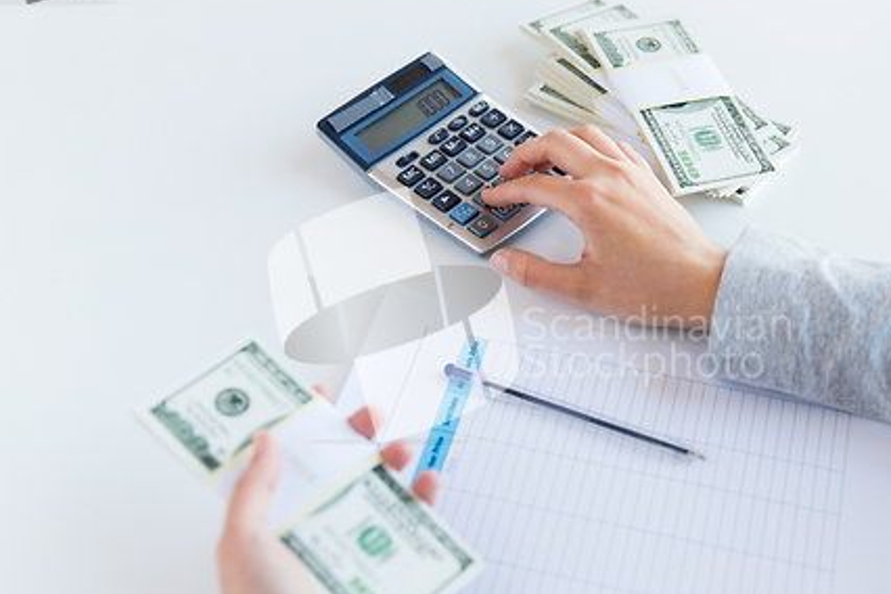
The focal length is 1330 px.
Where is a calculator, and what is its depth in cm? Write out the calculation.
Location: (433, 149)
Endpoints: (362, 93), (530, 222)
Span in pixels = √((530 − 362)² + (222 − 93)²) = 212 px
Physical span ≈ 11.7 cm
Distance from the camera = focal length × physical span / span in pixels = 1330 × 11.7 / 212 = 73.4 cm
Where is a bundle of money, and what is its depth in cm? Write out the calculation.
Location: (655, 99)
Endpoints: (530, 21), (772, 174)
Span in pixels = √((772 − 530)² + (174 − 21)²) = 286 px
Physical span ≈ 16.3 cm
Distance from the camera = focal length × physical span / span in pixels = 1330 × 16.3 / 286 = 75.8 cm
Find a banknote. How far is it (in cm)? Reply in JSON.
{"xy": [318, 494], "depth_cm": 57.1}
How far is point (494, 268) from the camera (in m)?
0.701
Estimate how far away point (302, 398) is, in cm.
59.7
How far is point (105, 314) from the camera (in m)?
0.680
